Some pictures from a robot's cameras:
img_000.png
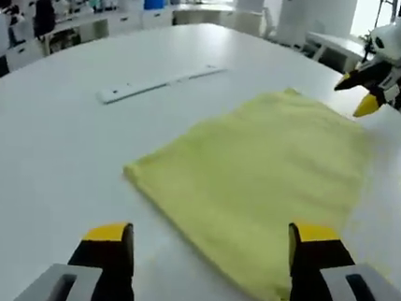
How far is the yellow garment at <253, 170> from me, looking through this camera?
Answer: 21.8 cm
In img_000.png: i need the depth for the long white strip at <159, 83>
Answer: 36.4 cm
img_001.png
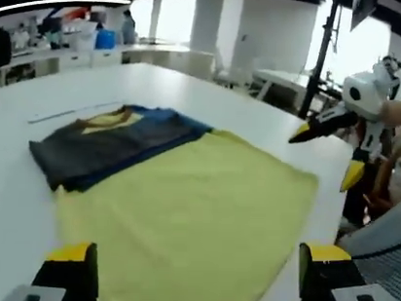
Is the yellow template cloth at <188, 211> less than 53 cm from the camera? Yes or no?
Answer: yes
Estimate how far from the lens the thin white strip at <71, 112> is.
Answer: 42.4 cm
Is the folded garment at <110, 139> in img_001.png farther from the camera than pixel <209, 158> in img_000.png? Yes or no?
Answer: yes
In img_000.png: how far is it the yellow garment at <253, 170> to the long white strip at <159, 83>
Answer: 25.3 cm
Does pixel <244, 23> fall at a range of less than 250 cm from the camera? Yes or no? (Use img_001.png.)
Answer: no
